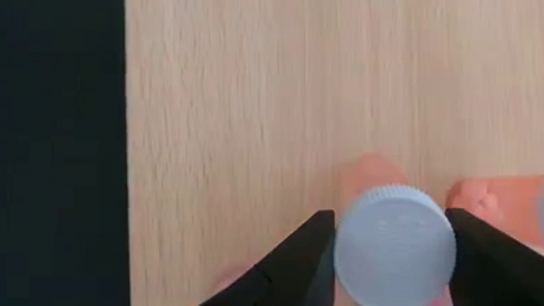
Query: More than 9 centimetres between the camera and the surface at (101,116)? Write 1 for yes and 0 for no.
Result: 1
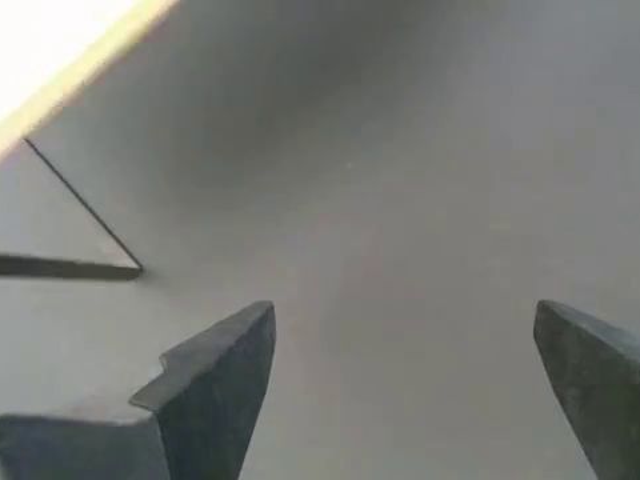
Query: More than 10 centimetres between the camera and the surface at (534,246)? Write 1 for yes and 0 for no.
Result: 1
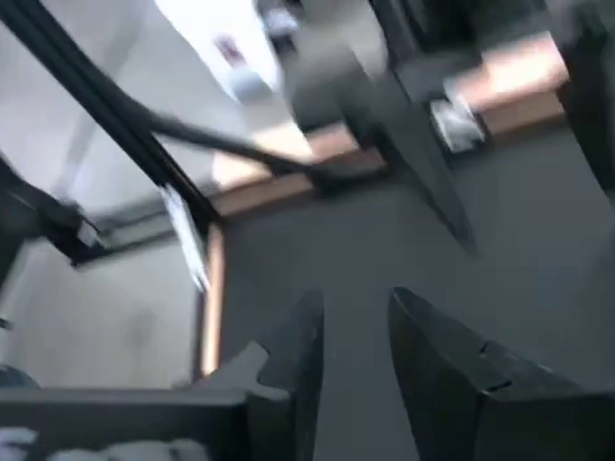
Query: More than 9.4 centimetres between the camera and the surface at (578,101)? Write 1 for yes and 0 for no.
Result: 1
